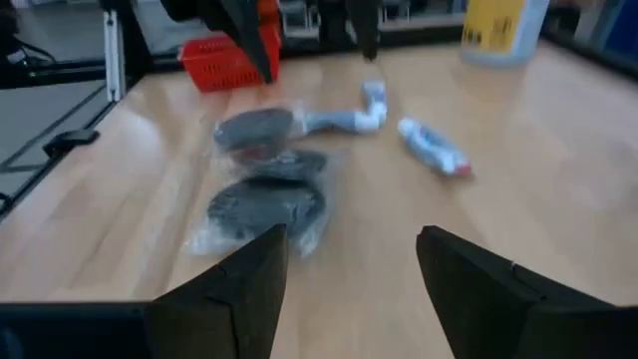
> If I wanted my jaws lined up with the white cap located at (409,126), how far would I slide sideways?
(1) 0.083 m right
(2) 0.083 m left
1
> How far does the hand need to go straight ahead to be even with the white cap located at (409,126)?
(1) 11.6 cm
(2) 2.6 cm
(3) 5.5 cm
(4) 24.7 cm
4
